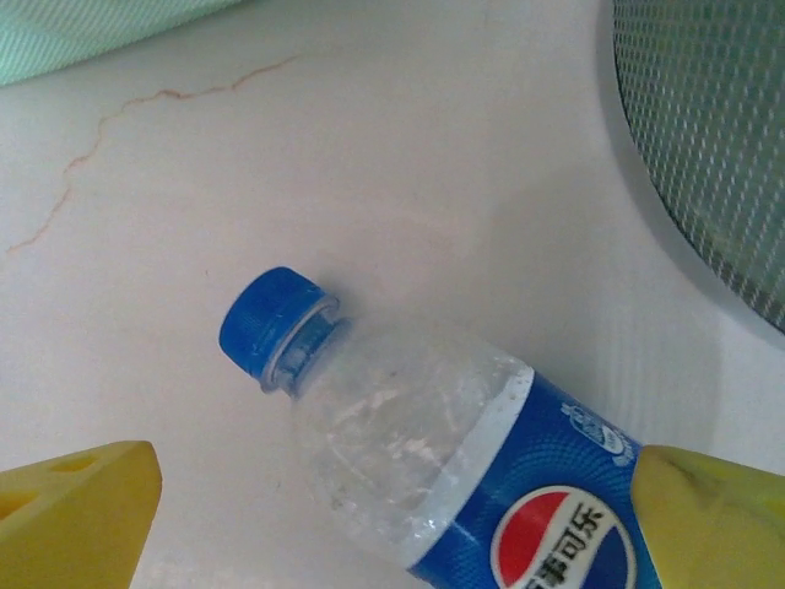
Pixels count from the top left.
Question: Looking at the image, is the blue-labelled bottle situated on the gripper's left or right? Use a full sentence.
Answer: The side of the gripper that the blue-labelled bottle is on is the right.

